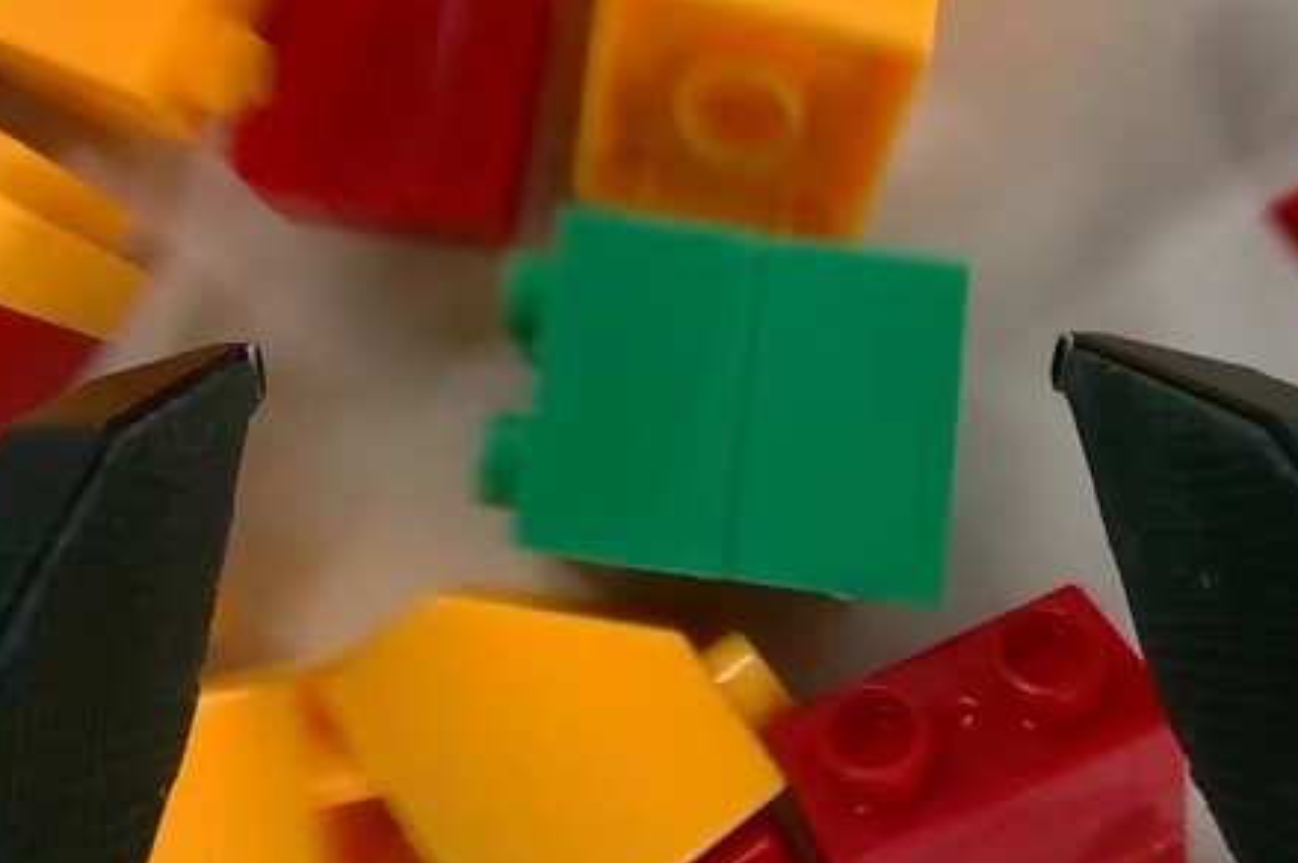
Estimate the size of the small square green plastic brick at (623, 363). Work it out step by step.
Physical span ≈ 3.0 cm
Opposite edges: (597, 559), (643, 219)
Span in the image = √((643 - 597)² + (559 - 219)²) = 343 px
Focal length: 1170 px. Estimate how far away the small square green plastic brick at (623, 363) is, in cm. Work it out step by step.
Distance = focal length × physical span / span in the image = 1170 × 3.0 / 343 = 10.2 cm
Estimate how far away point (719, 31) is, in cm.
10.8
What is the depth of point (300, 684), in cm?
10.5
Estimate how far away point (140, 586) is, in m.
0.077
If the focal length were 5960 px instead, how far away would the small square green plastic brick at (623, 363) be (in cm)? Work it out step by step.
Distance = focal length × physical span / span in the image = 5960 × 3.0 / 343 = 52.1 cm
